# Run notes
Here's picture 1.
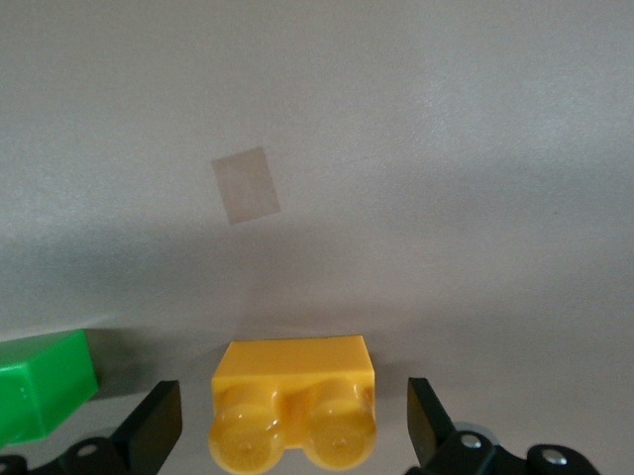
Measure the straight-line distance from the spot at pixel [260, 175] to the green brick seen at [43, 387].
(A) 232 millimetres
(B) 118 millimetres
B
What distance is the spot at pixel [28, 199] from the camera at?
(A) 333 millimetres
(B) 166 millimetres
B
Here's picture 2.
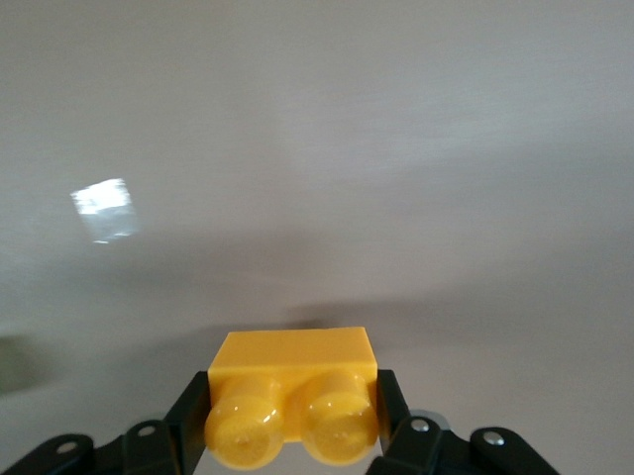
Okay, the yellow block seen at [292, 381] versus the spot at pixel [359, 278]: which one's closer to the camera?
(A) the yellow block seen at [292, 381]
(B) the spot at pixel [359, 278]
A
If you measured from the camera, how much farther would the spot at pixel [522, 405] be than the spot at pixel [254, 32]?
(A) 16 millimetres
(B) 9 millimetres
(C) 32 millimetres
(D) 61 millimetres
C
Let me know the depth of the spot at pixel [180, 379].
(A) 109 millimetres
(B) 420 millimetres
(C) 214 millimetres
C
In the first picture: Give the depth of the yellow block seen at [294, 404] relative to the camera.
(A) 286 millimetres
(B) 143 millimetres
B
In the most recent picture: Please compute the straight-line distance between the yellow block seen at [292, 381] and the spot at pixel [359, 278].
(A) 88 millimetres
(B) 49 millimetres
A
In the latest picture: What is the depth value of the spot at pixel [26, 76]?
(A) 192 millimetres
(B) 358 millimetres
A
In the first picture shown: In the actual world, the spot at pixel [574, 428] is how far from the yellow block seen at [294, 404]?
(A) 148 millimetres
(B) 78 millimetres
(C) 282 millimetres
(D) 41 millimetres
A
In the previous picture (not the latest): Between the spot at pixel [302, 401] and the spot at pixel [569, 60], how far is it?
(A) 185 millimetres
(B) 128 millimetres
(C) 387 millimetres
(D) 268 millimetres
A
